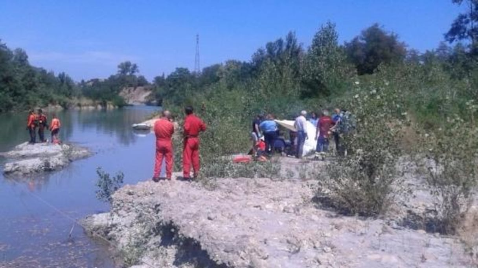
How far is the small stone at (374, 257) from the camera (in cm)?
743.0
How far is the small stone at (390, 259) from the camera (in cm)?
732.0
